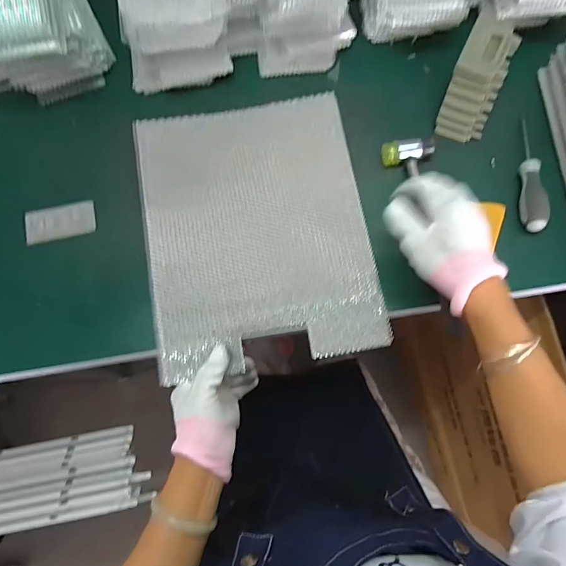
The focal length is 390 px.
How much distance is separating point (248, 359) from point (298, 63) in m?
0.393

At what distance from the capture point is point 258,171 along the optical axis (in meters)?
0.497

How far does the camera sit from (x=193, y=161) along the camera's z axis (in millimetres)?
504

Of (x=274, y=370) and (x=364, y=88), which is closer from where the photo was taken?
(x=364, y=88)

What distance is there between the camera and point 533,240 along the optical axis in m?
0.440

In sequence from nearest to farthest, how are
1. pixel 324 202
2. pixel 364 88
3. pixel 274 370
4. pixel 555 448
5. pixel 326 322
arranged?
pixel 555 448, pixel 326 322, pixel 324 202, pixel 364 88, pixel 274 370

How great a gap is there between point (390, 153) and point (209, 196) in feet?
0.728

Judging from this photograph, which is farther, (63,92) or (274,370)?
(274,370)

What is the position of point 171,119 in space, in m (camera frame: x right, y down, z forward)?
(-0.132, -0.198, 0.536)

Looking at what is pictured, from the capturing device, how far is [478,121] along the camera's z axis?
47.8 centimetres

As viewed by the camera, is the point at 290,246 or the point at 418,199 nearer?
the point at 418,199

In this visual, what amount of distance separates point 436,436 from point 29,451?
0.812m

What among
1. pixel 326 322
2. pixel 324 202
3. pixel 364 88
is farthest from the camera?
pixel 364 88

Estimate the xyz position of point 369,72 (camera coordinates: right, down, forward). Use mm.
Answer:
(121, -278, 549)

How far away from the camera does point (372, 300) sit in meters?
0.426

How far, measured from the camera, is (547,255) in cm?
43.0

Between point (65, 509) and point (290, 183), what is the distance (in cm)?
52.0

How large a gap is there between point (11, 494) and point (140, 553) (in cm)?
32.7

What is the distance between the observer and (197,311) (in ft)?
1.484

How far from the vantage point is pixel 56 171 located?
68.7 cm

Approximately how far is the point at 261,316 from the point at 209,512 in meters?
0.205

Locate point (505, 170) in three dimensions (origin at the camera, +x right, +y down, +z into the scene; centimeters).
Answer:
(27.6, -13.8, 46.7)

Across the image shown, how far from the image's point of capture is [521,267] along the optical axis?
43.8 cm
